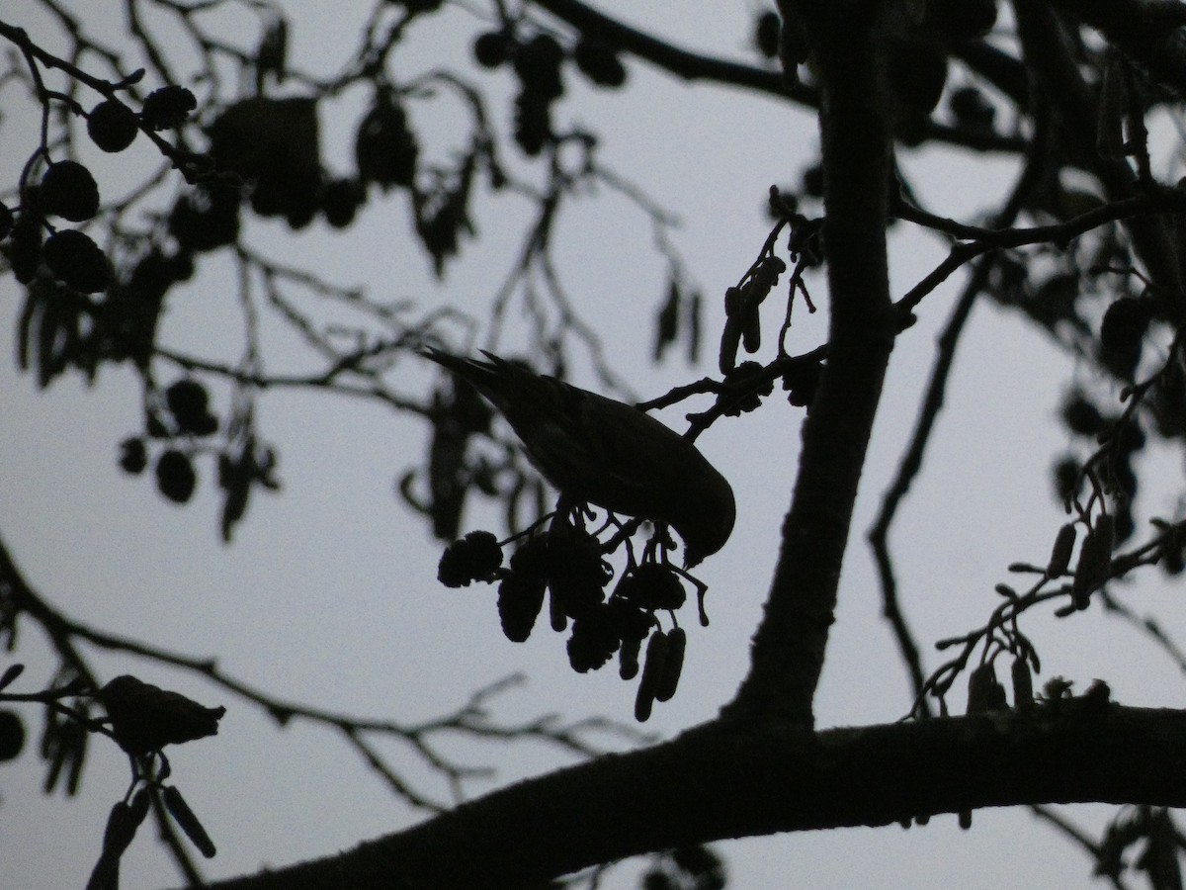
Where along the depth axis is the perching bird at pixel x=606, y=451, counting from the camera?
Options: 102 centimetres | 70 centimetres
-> 70 centimetres
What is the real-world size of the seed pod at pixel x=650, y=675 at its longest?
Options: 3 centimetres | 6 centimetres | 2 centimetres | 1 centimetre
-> 3 centimetres
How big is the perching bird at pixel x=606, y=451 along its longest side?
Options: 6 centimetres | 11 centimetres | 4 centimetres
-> 11 centimetres
